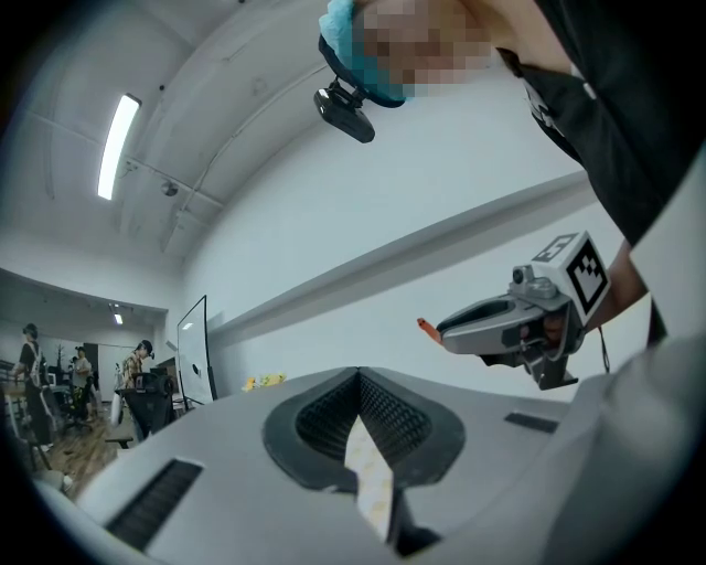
(1) Which one is more distant from the lens: the point at (331, 297) or the point at (259, 232)?
Solution: The point at (259, 232).
(2) Estimate how far from the lens the point at (323, 225) is. (Unit: cm) Roughly is fine. Don't use digits.
Solution: Eighty-nine centimetres.
(3) Check which of the point at (256, 221) and the point at (426, 259) is farther from the camera.
Solution: The point at (256, 221).
(4) farther from camera: the point at (245, 376) than the point at (342, 336)? Write 1 for yes and 0 for no.
Solution: 1
(5) Taking depth into account, what's the distance between the point at (426, 259) and the point at (331, 297)? (Unit: cm) Roughly is fine. Don't use digits.
Solution: Fifty-six centimetres.
